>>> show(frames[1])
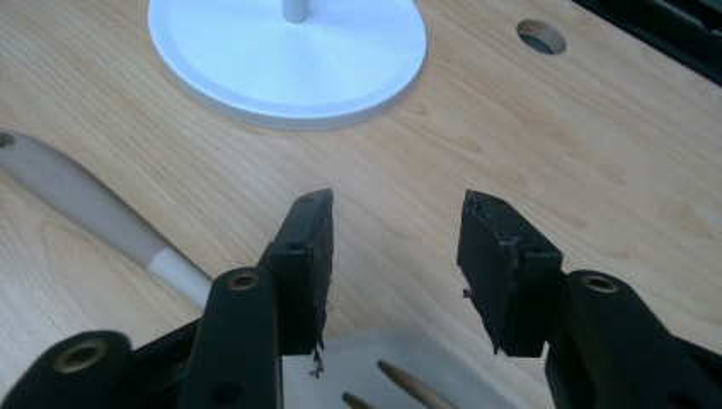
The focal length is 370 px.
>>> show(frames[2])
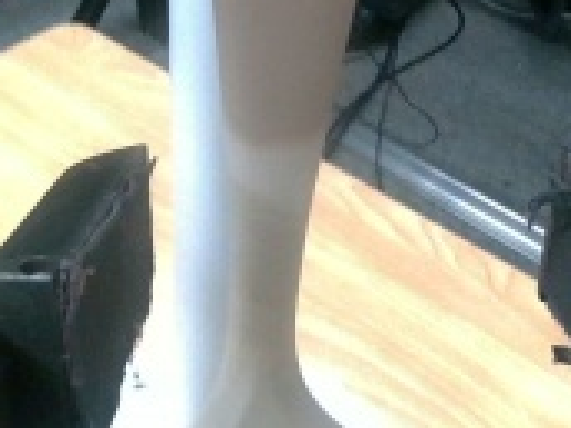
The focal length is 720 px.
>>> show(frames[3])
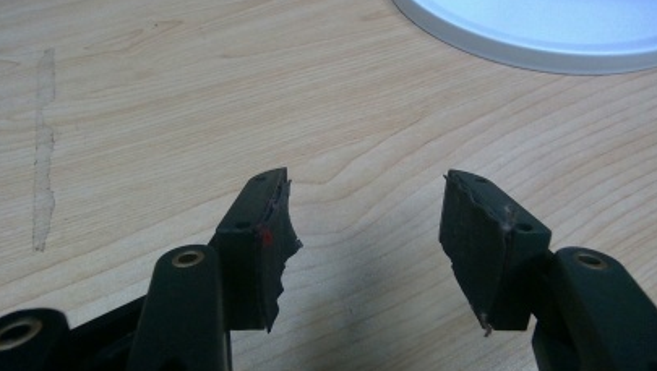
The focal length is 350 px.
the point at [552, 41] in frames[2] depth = 67 in
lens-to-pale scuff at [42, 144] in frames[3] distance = 7 in
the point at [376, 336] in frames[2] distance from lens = 17 in
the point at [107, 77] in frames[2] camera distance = 23 in
